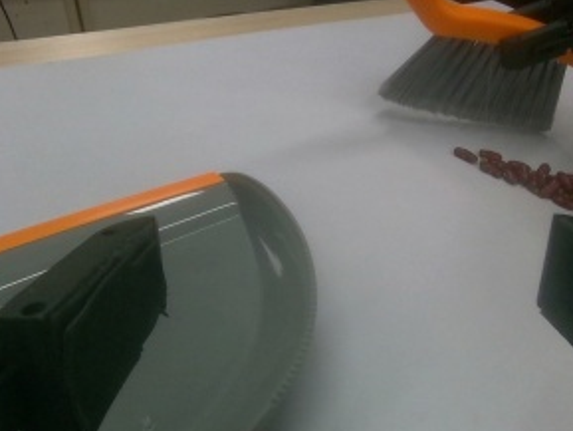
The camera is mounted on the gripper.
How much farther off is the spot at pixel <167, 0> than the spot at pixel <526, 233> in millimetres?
approx. 1194 mm
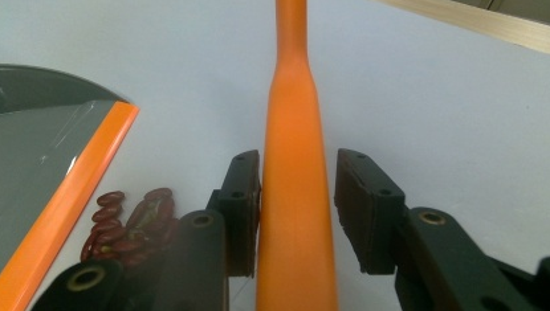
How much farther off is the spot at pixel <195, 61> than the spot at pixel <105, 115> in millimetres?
approx. 48 mm
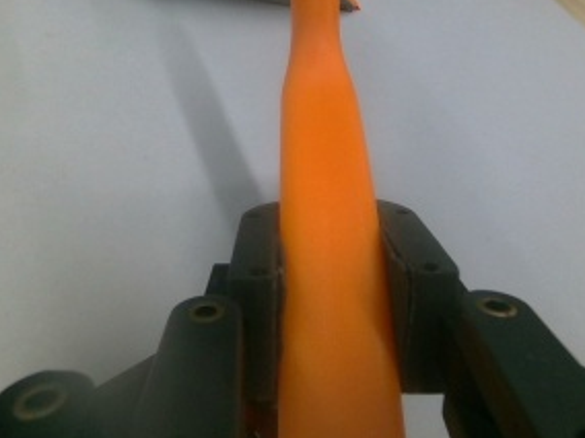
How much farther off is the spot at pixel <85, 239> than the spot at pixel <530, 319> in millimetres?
approx. 91 mm
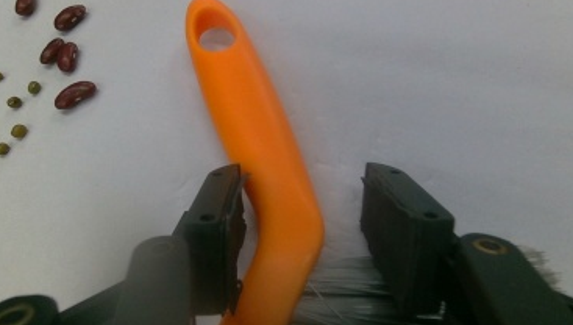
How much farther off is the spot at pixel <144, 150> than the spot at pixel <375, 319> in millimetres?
approx. 45 mm
